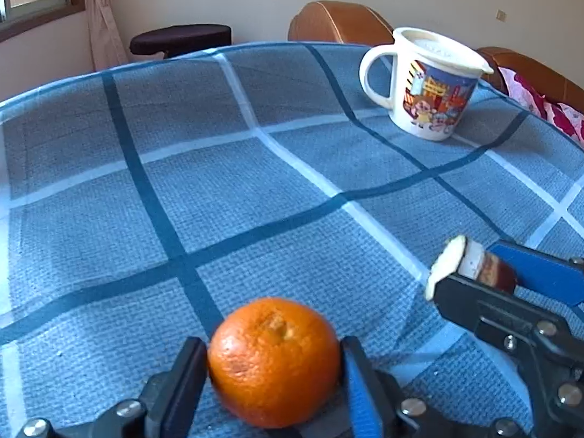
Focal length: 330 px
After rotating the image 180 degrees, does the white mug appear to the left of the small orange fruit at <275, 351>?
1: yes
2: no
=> 1
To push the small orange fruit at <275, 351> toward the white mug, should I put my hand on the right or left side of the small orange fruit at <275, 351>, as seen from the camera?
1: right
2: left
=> 2
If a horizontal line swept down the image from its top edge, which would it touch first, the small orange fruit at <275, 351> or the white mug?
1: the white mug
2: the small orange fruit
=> 1
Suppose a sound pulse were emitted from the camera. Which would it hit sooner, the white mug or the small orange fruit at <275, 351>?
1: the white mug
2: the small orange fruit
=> 2
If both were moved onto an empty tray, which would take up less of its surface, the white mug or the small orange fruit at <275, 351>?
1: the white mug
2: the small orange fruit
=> 2
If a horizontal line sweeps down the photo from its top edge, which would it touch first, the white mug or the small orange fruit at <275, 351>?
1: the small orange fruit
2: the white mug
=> 2
